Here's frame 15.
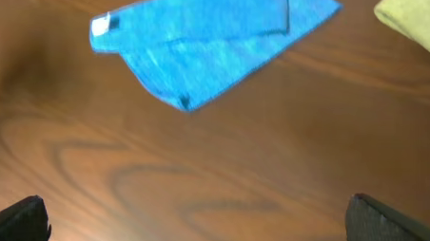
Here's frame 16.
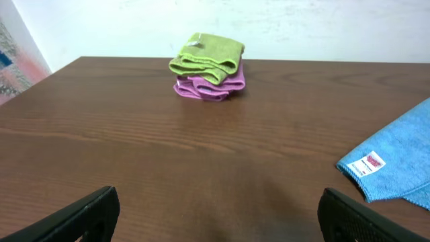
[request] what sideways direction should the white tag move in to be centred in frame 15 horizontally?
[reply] Right
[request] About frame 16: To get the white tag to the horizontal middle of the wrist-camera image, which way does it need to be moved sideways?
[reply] Left
